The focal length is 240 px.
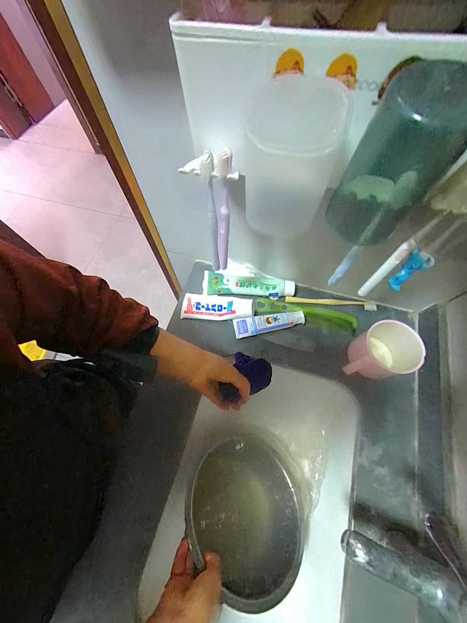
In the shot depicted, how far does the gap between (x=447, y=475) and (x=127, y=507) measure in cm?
46.6

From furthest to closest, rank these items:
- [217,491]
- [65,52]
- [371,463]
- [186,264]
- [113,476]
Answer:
[186,264], [217,491], [371,463], [113,476], [65,52]

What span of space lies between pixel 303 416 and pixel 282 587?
269 mm

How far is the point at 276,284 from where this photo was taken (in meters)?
0.512

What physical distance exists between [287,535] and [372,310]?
0.438m

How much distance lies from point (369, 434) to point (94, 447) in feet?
1.490

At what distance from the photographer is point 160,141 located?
1.016ft

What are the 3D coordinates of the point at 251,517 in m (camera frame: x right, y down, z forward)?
(0.031, 0.359, 0.428)

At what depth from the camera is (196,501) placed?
440 millimetres

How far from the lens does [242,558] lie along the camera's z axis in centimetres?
38.6

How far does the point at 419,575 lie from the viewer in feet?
0.895

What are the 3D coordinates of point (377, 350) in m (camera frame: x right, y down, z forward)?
(0.280, 0.075, 0.482)

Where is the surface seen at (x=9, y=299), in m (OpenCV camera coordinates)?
(-0.255, -0.014, 0.262)

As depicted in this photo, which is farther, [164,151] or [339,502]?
[339,502]

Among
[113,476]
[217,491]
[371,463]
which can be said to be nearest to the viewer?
[113,476]

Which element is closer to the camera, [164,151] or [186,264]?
[164,151]

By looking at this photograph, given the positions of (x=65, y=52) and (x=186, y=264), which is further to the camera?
(x=186, y=264)

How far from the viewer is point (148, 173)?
0.380 meters

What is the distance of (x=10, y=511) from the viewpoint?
301 millimetres

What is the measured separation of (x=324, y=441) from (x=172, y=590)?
357mm

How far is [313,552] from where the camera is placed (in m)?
0.448

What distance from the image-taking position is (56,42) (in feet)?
0.777

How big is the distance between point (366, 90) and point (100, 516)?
571mm
